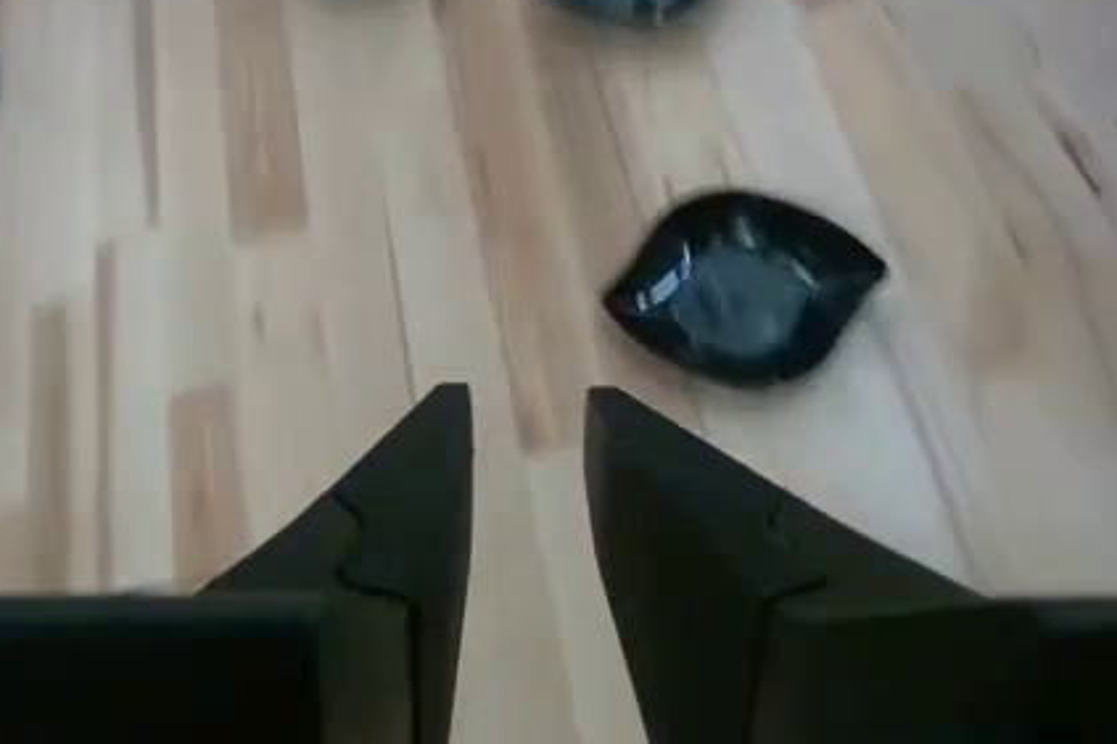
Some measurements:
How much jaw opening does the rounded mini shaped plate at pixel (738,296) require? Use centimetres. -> about 8.8 centimetres
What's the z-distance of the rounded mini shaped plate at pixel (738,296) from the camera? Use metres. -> about 0.352 metres
